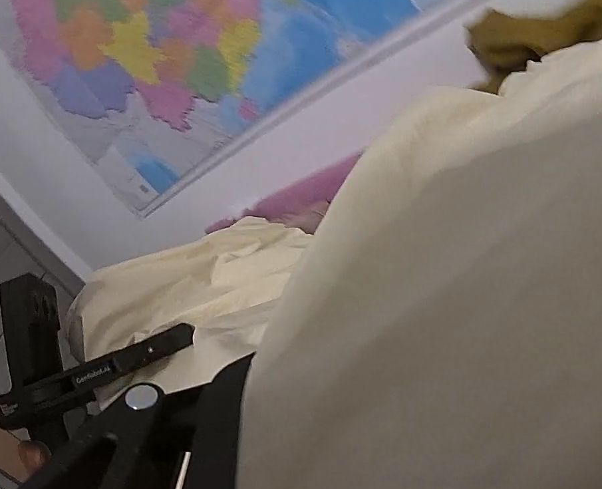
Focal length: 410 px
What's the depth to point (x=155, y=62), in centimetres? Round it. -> About 54 centimetres
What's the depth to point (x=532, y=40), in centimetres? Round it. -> About 23 centimetres
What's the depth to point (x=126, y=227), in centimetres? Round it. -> About 97 centimetres
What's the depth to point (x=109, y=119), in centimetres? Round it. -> About 69 centimetres
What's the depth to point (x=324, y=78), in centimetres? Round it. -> About 46 centimetres
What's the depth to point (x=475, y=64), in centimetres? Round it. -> About 37 centimetres
